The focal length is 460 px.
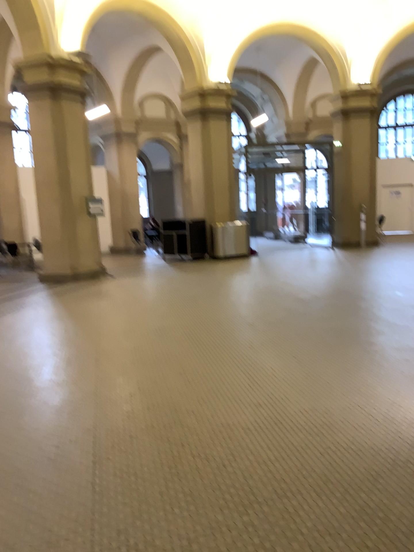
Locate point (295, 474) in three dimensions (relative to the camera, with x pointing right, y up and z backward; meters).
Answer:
(0.49, -1.11, -2.56)

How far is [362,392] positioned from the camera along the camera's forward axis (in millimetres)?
3582

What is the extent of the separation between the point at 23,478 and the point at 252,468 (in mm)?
1320

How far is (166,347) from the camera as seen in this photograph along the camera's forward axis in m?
4.93

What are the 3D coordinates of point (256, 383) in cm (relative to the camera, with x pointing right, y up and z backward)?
(41, -92, -387)

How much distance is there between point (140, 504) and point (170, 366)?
2020 millimetres

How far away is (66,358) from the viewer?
4.71m

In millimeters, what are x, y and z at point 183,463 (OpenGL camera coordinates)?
(-145, -1119, -2719)

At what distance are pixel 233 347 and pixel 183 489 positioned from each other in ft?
7.95

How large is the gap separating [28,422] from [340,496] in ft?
7.36

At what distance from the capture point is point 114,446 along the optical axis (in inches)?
117

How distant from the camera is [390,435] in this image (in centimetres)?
292

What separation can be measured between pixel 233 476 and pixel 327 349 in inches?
91.6

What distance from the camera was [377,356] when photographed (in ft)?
14.3

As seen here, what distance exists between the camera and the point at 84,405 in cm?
360

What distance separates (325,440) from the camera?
114 inches

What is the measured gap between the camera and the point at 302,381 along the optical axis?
386 centimetres
